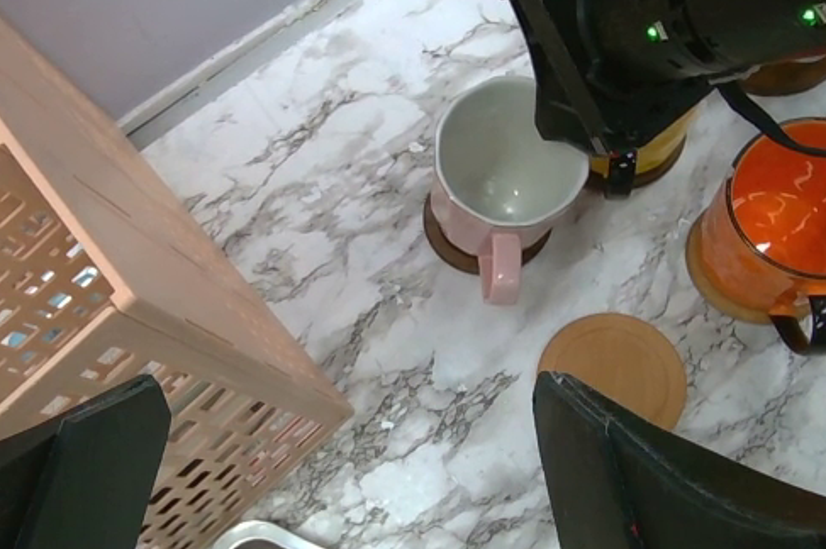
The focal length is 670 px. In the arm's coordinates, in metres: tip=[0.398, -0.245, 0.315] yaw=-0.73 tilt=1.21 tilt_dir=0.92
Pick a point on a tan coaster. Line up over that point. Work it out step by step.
Tan coaster: at (618, 354)
Going straight down, the gripper lands at: (461, 480)
Gap right in the image: about 0.103 m
Gap up in the image: about 0.074 m
Image right, in the arm's axes = (cos(yaw), sin(yaw)) = (cos(-0.73), sin(-0.73)) = (0.745, -0.667)
Image up, in the arm's axes = (-sin(yaw), cos(yaw)) = (0.667, 0.745)
Move = gap right * image right + gap up * image up = 0.103 * (0.745, -0.667) + 0.074 * (0.667, 0.745) = (0.126, -0.014) m
Target = tip + move = (0.398, -0.245) + (0.126, -0.014) = (0.524, -0.259) m
Distance to move = sqrt(0.126^2 + (-0.014)^2) = 0.127 m
Lined up to begin with (within 0.02 m)? 0.127 >= 0.02, so no
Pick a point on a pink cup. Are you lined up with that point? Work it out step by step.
Pink cup: at (504, 185)
Going straight down, the gripper lands at: (461, 480)
Gap right in the image: about 0.040 m
Gap up in the image: about 0.159 m
Image right, in the arm's axes = (cos(yaw), sin(yaw)) = (cos(-0.73), sin(-0.73)) = (0.745, -0.667)
Image up, in the arm's axes = (-sin(yaw), cos(yaw)) = (0.667, 0.745)
Move = gap right * image right + gap up * image up = 0.040 * (0.745, -0.667) + 0.159 * (0.667, 0.745) = (0.136, 0.092) m
Target = tip + move = (0.398, -0.245) + (0.136, 0.092) = (0.534, -0.153) m
Distance to move = sqrt(0.136^2 + 0.092^2) = 0.164 m
Lined up (within 0.02 m)? 0.164 >= 0.02, so no
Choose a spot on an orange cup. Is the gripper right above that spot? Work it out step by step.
Orange cup: at (799, 224)
Going straight down, the gripper lands at: (461, 480)
Gap right in the image: about 0.220 m
Gap up in the image: about 0.146 m
Image right, in the arm's axes = (cos(yaw), sin(yaw)) = (cos(-0.73), sin(-0.73)) = (0.745, -0.667)
Image up, in the arm's axes = (-sin(yaw), cos(yaw)) = (0.667, 0.745)
Move = gap right * image right + gap up * image up = 0.220 * (0.745, -0.667) + 0.146 * (0.667, 0.745) = (0.261, -0.038) m
Target = tip + move = (0.398, -0.245) + (0.261, -0.038) = (0.659, -0.283) m
Distance to move = sqrt(0.261^2 + (-0.038)^2) = 0.264 m
Lined up (within 0.02 m)? 0.264 >= 0.02, so no
